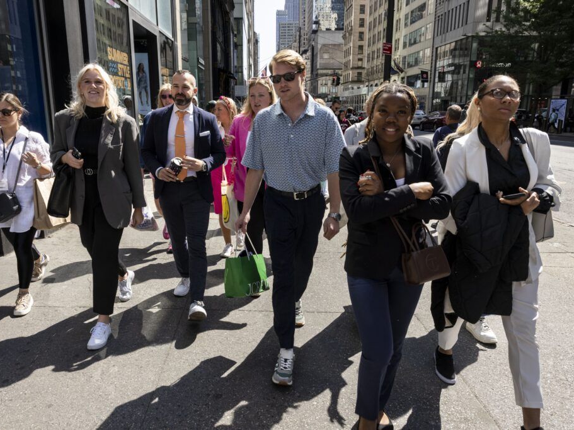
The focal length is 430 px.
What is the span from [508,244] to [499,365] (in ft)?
4.12

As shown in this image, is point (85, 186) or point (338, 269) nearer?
point (85, 186)

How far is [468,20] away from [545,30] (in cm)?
2252

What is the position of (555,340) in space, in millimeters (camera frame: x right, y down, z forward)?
(2182, 1020, 3553)

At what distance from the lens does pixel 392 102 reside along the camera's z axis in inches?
87.3

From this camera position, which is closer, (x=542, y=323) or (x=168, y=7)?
(x=542, y=323)

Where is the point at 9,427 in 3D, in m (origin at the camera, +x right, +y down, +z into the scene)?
(-1.59, 1.22, 2.44)

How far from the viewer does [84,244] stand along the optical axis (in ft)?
11.5

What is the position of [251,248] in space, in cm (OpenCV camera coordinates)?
(-34, 32, 416)

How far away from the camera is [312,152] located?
2.96 meters

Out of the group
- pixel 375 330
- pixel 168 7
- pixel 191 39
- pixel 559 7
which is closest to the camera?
pixel 375 330

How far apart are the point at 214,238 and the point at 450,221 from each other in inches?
170

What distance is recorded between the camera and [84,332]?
3.57m

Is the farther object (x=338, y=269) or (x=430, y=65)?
(x=430, y=65)

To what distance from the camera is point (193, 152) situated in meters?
3.85

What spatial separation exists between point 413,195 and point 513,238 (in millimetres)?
774

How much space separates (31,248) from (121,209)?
129 centimetres

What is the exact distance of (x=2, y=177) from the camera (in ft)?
12.6

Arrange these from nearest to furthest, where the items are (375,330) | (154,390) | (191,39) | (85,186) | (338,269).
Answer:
1. (375,330)
2. (154,390)
3. (85,186)
4. (338,269)
5. (191,39)

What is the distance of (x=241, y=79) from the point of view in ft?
201

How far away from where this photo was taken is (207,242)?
628 cm

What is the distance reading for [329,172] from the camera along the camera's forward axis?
3.01m

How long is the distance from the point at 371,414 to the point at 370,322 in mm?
500
